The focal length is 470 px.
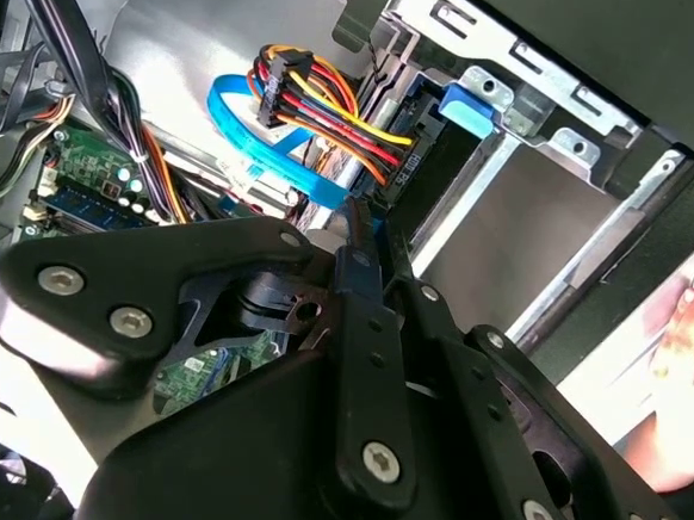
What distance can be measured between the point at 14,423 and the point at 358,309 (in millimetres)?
63

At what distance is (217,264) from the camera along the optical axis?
0.094m

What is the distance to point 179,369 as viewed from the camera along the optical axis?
366 mm

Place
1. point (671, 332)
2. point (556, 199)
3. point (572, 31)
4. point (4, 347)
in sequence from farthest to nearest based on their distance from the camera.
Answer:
point (671, 332)
point (556, 199)
point (572, 31)
point (4, 347)

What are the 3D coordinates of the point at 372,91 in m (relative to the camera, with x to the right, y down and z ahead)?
(0.011, -0.074, 0.209)

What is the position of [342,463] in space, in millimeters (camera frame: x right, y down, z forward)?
(-1, 27, 63)

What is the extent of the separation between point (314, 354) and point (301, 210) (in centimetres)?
15.1

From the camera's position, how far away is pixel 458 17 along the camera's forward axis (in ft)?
0.401

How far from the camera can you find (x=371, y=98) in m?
0.199

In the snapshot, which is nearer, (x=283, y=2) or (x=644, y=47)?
(x=644, y=47)

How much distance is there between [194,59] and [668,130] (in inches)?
9.78

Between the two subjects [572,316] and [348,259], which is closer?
[348,259]

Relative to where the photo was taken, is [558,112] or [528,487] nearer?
[528,487]

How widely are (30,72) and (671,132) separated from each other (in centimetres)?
24.6

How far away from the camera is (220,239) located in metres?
0.101

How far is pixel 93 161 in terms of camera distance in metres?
0.290

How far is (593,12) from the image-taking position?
120 mm

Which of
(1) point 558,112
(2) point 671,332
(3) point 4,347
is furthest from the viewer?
(2) point 671,332

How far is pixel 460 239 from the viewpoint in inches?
11.63

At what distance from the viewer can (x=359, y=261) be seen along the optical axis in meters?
0.123

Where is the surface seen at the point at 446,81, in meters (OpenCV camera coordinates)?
(0.030, -0.054, 0.143)

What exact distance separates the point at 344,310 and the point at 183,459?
0.045 meters

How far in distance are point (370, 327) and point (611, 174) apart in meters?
0.099
